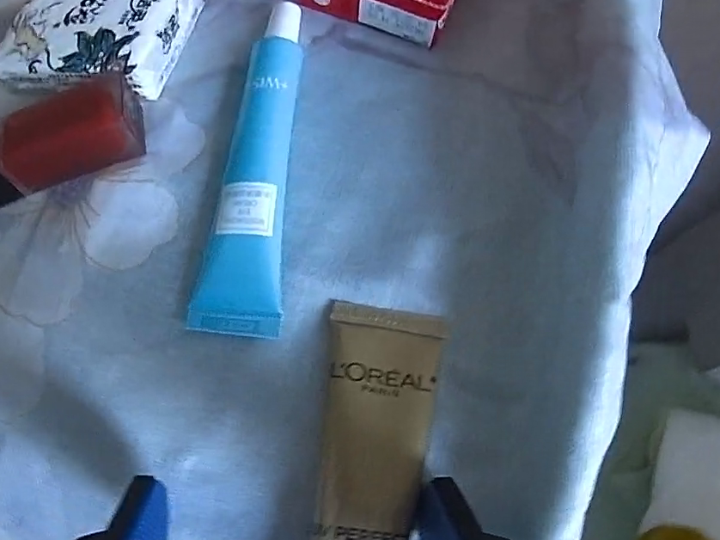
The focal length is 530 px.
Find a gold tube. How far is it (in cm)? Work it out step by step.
Pixel: (383, 367)
Opposite edges: (316, 519), (411, 527)
Size in pixels = sqrt((411 - 316)^2 + (527 - 519)^2) = 95 px
Actual size ≈ 2.2 cm
Distance = focal length * actual size / size in pixels = 530 * 2.2 / 95 = 12.3 cm
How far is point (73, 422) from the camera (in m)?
0.137
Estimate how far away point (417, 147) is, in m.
0.142
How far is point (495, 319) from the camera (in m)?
0.131
